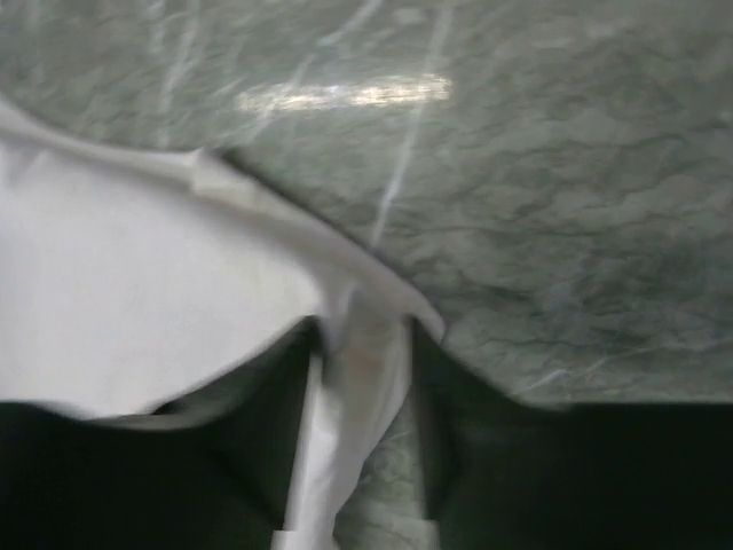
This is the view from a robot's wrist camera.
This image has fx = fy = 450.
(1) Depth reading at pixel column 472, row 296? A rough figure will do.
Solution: 7 inches.
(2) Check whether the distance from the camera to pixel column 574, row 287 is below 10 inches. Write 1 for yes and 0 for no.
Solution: 1
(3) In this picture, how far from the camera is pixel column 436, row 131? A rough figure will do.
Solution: 6 inches.
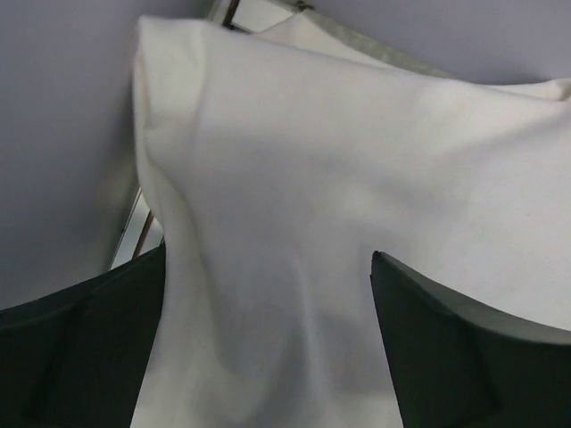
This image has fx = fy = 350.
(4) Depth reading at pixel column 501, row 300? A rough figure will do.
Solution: 8 inches.
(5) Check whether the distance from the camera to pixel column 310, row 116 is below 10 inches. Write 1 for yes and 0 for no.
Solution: 1
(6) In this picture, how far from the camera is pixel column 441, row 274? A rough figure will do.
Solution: 8 inches.
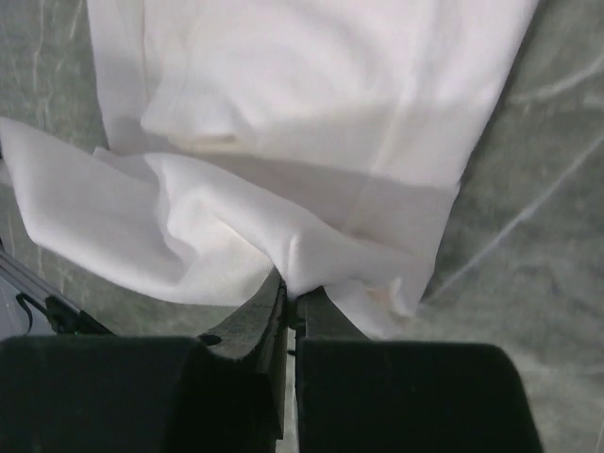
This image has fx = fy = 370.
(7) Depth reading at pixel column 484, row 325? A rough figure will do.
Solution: 9 inches.
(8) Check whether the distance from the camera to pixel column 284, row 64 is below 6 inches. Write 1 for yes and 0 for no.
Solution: 0
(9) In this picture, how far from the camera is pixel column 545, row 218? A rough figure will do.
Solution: 7 inches.
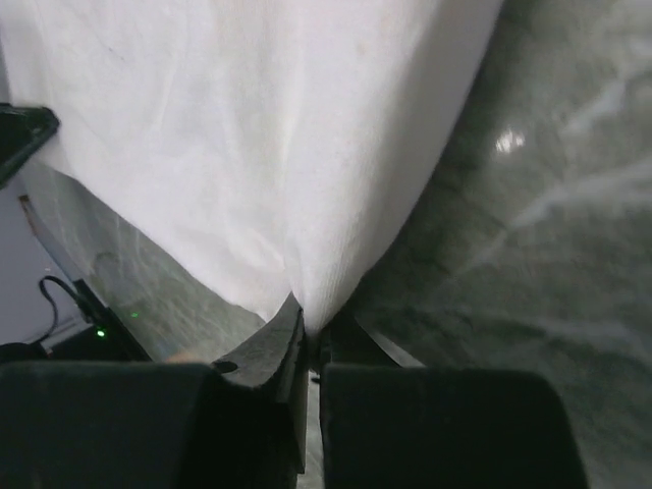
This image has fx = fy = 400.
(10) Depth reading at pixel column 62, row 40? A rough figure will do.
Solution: 8 inches.
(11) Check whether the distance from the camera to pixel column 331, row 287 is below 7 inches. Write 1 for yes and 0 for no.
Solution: 1
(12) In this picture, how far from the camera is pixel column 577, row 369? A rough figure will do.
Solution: 4 inches.
